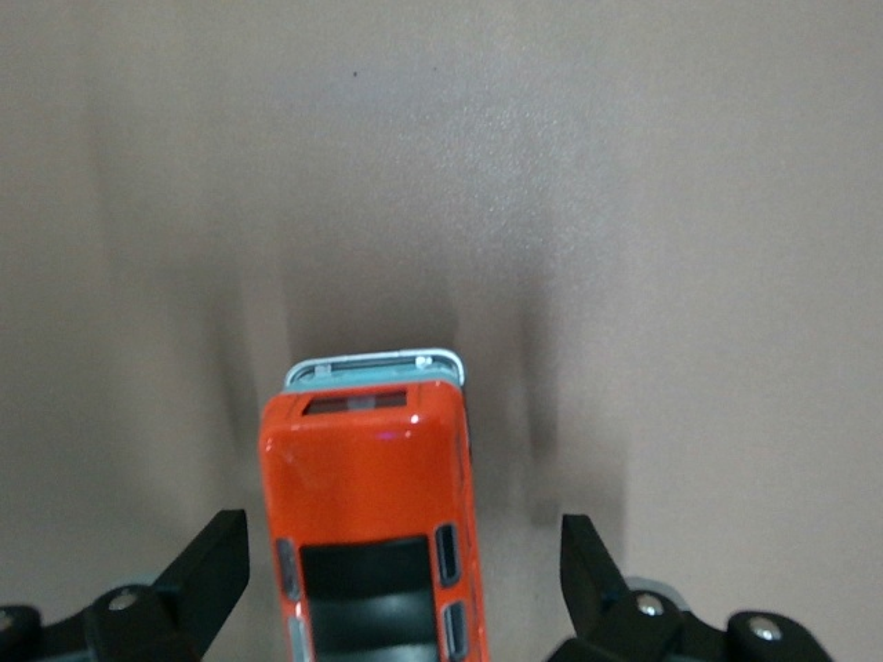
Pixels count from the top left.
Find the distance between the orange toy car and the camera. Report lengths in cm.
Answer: Around 11.3cm.
